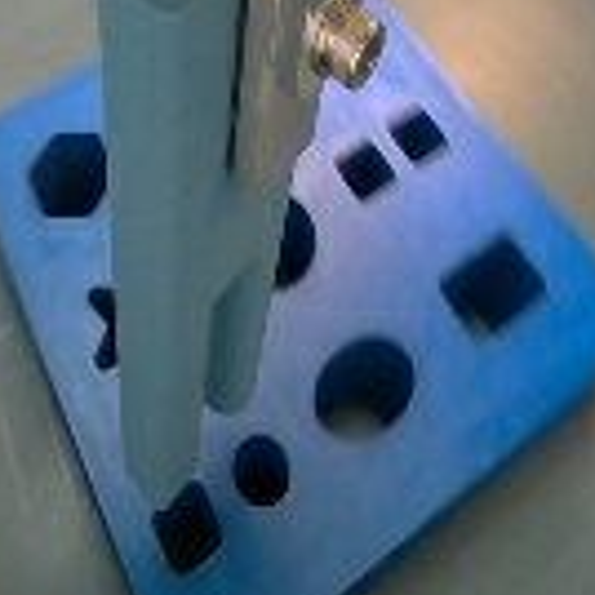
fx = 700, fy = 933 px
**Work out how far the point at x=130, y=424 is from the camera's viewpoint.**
7.6 inches

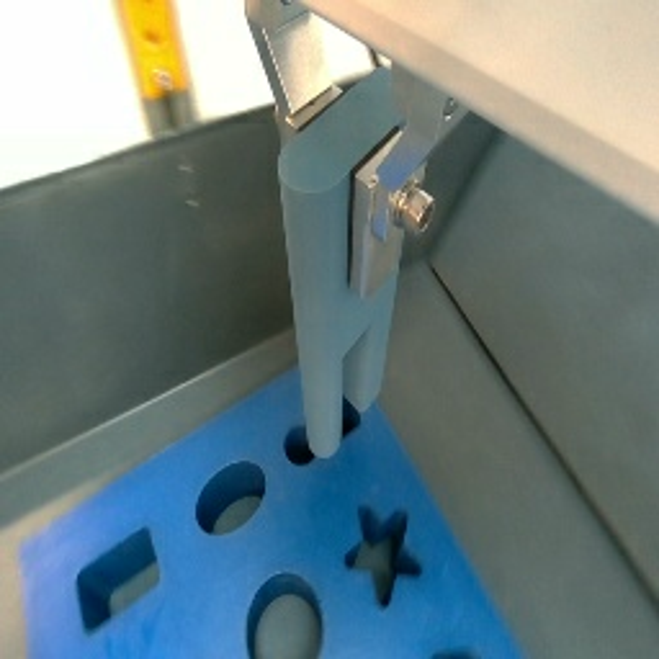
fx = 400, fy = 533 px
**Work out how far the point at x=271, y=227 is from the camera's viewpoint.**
12.8 inches

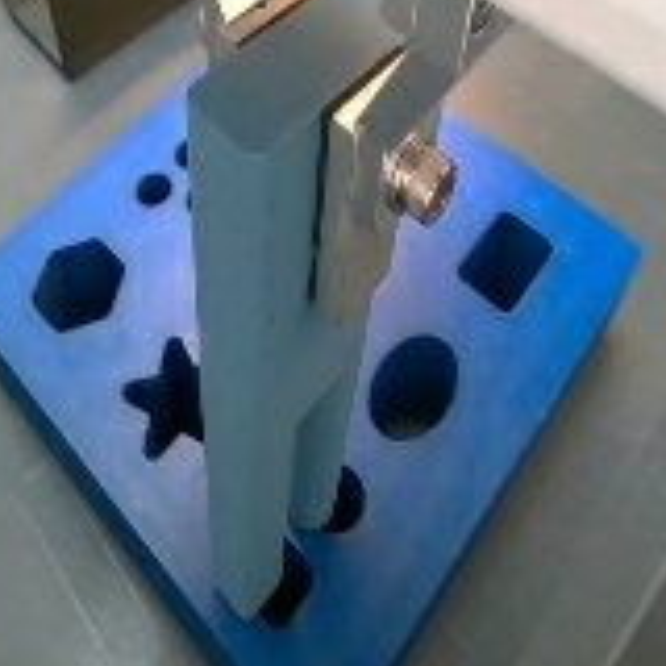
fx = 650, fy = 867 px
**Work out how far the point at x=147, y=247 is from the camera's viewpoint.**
11.9 inches

